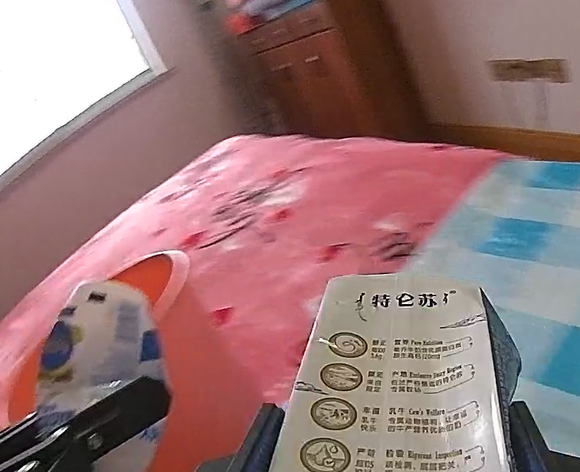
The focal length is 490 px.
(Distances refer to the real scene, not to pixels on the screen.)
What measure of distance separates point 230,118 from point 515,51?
181.0 cm

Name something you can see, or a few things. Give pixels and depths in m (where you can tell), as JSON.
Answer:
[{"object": "pink bed", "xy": [269, 212], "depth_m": 1.024}, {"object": "bin", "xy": [158, 275]}, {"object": "flattened blue-and-white milk carton", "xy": [396, 466], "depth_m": 0.089}]

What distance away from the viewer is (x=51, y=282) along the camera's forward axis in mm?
1649

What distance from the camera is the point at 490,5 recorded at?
153.2 cm

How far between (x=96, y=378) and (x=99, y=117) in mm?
2742

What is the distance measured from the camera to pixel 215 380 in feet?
1.17

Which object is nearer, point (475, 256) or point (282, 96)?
point (475, 256)

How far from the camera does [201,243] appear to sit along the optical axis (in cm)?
108.2

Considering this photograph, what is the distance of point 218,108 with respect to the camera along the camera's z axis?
2901 millimetres

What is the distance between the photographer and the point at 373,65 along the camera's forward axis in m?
2.03

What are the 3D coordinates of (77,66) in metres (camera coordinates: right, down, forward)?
(-1.311, -1.018, 2.619)

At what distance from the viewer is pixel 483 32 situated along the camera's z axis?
1.63 m

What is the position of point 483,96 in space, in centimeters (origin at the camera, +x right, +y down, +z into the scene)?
(76.7, -59.4, 183.7)

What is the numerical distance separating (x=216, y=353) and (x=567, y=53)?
1.56 metres

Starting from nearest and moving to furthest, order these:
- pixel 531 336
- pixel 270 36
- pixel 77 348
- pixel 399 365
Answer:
1. pixel 399 365
2. pixel 77 348
3. pixel 531 336
4. pixel 270 36

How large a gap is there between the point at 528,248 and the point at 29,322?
1.50 meters

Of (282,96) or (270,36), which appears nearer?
(270,36)

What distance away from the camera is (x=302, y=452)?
9.6 cm
